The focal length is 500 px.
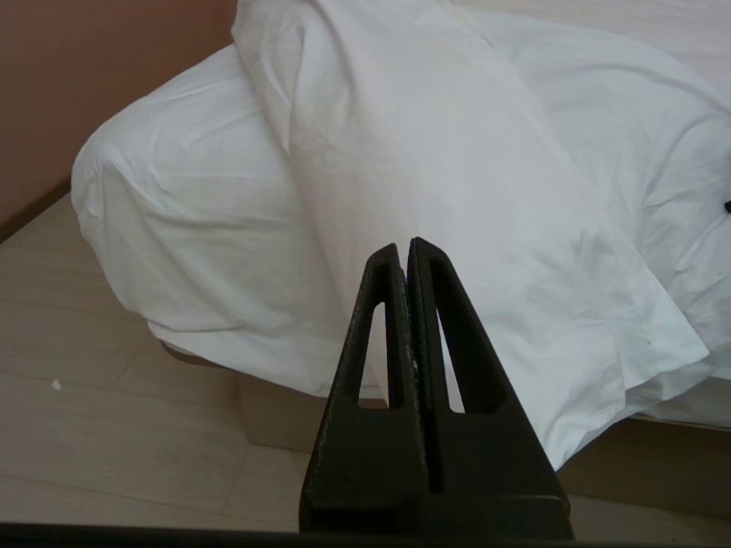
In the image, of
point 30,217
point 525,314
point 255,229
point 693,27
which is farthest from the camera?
point 30,217

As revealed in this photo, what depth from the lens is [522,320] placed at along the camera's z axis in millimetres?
361

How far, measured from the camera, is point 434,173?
15.47 inches

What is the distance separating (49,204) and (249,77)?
123.0 centimetres

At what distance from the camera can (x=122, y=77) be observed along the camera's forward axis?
1788 mm

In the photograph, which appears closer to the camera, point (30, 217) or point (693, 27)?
point (693, 27)

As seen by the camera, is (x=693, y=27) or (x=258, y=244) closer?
(x=258, y=244)

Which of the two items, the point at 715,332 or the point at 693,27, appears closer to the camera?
the point at 715,332

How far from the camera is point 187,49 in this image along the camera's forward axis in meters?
2.22

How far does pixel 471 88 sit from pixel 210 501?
70.9 cm

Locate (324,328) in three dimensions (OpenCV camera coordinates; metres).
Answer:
(-0.043, 0.058, 0.530)

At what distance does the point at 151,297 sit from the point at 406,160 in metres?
0.39

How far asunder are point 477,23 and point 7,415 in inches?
39.56

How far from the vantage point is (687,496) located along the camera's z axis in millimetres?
735

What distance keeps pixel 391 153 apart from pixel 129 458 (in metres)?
0.73

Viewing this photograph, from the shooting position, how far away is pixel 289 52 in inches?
20.10

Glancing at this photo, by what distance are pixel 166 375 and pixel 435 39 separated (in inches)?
31.35

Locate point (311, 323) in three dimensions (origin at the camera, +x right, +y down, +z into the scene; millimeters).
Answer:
(-58, 54, 537)

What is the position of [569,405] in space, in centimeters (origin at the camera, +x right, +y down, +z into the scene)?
(14.5, 9.2, 34.6)

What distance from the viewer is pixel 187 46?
87.27 inches

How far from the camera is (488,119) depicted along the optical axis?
0.44 meters

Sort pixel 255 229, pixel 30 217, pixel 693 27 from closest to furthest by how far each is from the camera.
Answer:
pixel 255 229, pixel 693 27, pixel 30 217

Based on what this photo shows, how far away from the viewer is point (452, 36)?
0.52 meters
